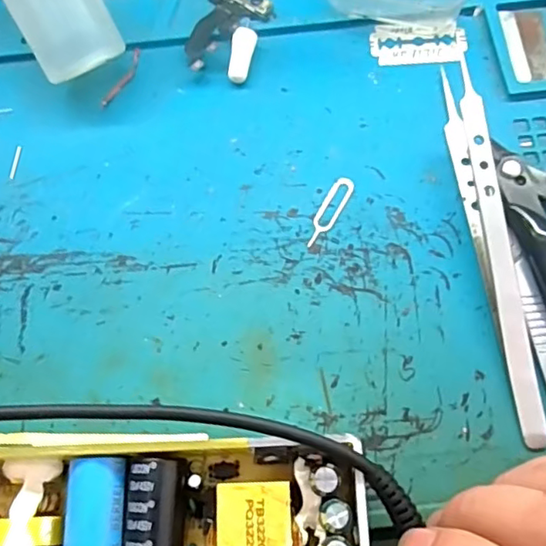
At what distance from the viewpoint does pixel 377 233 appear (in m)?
0.23

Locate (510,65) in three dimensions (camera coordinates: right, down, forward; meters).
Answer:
(0.104, -0.091, 0.248)

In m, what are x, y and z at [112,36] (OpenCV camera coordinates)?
(-0.067, -0.099, 0.238)

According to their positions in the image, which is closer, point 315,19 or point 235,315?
point 235,315

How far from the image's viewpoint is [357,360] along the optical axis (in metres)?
0.21

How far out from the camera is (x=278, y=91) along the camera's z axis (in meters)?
0.25

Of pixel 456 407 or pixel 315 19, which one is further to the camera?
pixel 315 19

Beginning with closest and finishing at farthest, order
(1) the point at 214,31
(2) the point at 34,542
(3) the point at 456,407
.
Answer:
(2) the point at 34,542, (3) the point at 456,407, (1) the point at 214,31

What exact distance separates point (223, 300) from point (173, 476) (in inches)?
2.67

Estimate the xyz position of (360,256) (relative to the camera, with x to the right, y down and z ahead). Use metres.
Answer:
(0.034, -0.007, 0.224)

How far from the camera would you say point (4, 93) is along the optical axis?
0.25m

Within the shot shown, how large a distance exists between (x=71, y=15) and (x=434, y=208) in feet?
0.54

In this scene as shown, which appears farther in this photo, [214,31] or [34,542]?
[214,31]

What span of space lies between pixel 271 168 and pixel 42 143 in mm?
98

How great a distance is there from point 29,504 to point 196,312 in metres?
0.08

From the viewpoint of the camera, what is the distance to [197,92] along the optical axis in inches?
9.87

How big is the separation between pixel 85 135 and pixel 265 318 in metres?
0.11

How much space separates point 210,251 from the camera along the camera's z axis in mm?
226

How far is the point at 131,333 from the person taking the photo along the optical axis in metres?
0.22

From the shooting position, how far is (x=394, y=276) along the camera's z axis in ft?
0.72

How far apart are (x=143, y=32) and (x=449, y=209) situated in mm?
156

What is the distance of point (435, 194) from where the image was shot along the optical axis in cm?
23.1

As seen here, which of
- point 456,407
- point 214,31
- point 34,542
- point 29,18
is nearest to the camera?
point 34,542
